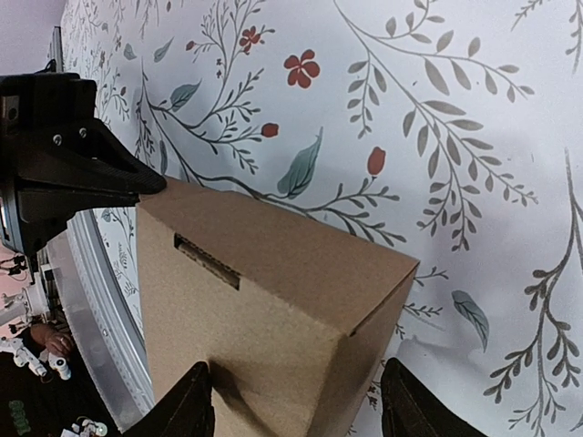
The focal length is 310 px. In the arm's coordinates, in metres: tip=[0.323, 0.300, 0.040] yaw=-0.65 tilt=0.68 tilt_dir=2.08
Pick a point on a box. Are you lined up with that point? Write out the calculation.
Box: pixel (260, 291)
Spot straight below the gripper: (296, 377)
Error right in the image ≈ 0.003 m
Error up in the image ≈ 0.039 m
Image right, in the arm's axes = (cos(yaw), sin(yaw)) = (cos(-0.65), sin(-0.65)) = (0.796, -0.605)
Image up, in the arm's axes = (-sin(yaw), cos(yaw)) = (0.605, 0.796)
Move = error right × image right + error up × image up = 0.003 × (0.796, -0.605) + 0.039 × (0.605, 0.796) = (0.026, 0.029) m
Target = tip + move = (0.323, 0.300) + (0.026, 0.029) = (0.349, 0.329) m
Distance to move = √(0.026² + 0.029²) = 0.039 m
Lined up (within 0.02 m)? 0.039 ≥ 0.02, so no
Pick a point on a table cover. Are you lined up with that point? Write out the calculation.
Table cover: pixel (414, 125)
Spot straight below the gripper: (296, 377)
Error right in the image ≈ 0.024 m
Error up in the image ≈ 0.080 m
Image right, in the arm's axes = (cos(yaw), sin(yaw)) = (cos(-0.65), sin(-0.65)) = (0.796, -0.605)
Image up, in the arm's axes = (-sin(yaw), cos(yaw)) = (0.605, 0.796)
Move = error right × image right + error up × image up = 0.024 × (0.796, -0.605) + 0.080 × (0.605, 0.796) = (0.068, 0.049) m
Target = tip + move = (0.323, 0.300) + (0.068, 0.049) = (0.391, 0.349) m
Distance to move = √(0.068² + 0.049²) = 0.084 m
Lined up (within 0.02 m)? 0.084 ≥ 0.02, so no
